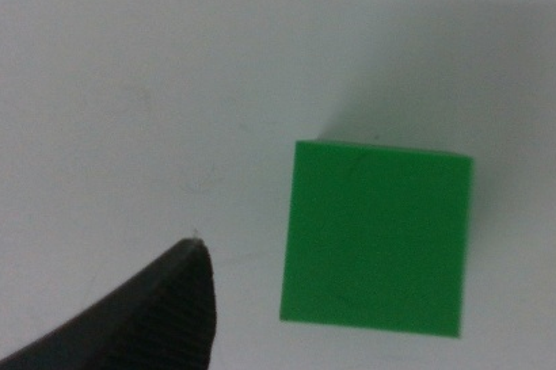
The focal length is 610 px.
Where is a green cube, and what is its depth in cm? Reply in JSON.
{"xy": [376, 237], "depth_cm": 16.5}
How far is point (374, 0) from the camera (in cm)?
21.4
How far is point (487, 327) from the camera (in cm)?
21.0
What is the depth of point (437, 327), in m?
0.165
